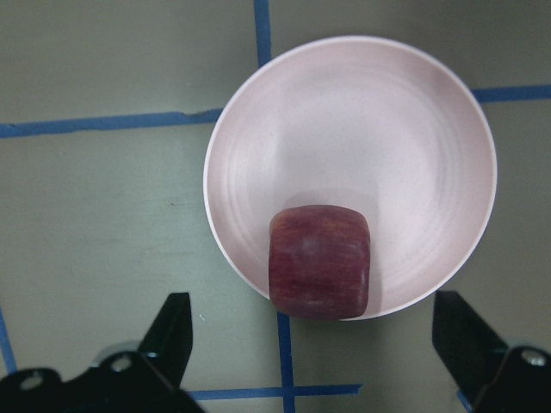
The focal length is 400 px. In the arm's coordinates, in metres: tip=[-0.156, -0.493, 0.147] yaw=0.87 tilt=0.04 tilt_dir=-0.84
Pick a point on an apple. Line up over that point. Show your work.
Apple: pixel (318, 266)
Going straight down, the gripper lands at: (305, 237)
Offset right in the image ≈ 0.007 m
Offset up in the image ≈ -0.015 m
Image right, in the arm's axes = (cos(yaw), sin(yaw)) = (cos(0.87), sin(0.87)) = (0.645, 0.764)
Image up, in the arm's axes = (-sin(yaw), cos(yaw)) = (-0.764, 0.645)
Move = offset right * image right + offset up * image up = 0.007 * (0.645, 0.764) + (-0.015) * (-0.764, 0.645) = (0.016, -0.004) m
New position = tip + move = (-0.156, -0.493) + (0.016, -0.004) = (-0.140, -0.497) m
Distance to move = sqrt(0.016^2 + (-0.004)^2) = 0.016 m
Lined up already (within 0.02 m)? 0.016 < 0.02, so yes
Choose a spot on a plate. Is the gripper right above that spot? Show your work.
Plate: pixel (360, 124)
Going straight down, the gripper lands at: (305, 237)
Offset right in the image ≈ 0.041 m
Offset up in the image ≈ 0.062 m
Image right, in the arm's axes = (cos(yaw), sin(yaw)) = (cos(0.87), sin(0.87)) = (0.645, 0.764)
Image up, in the arm's axes = (-sin(yaw), cos(yaw)) = (-0.764, 0.645)
Move = offset right * image right + offset up * image up = 0.041 * (0.645, 0.764) + 0.062 * (-0.764, 0.645) = (-0.021, 0.071) m
New position = tip + move = (-0.156, -0.493) + (-0.021, 0.071) = (-0.177, -0.422) m
Distance to move = sqrt((-0.021)^2 + 0.071^2) = 0.074 m
Lined up (within 0.02 m)? 0.074 >= 0.02, so no
